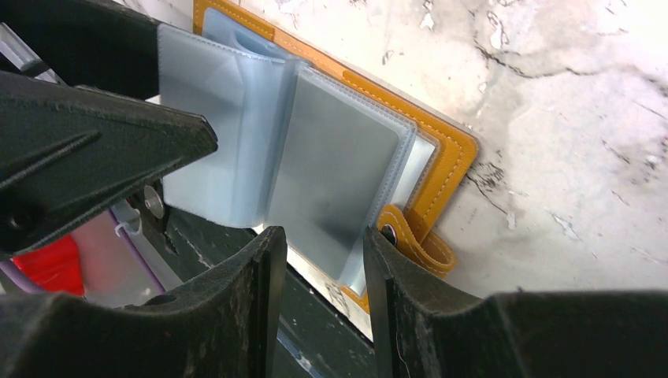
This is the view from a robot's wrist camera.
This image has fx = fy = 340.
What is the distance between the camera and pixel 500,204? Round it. Around 5 in.
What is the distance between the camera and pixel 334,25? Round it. Around 5 in.
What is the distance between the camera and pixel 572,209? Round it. Around 4 in.
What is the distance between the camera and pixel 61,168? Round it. Around 5 in.
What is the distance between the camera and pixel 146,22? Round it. Around 6 in.
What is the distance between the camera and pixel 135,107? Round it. Around 4 in.
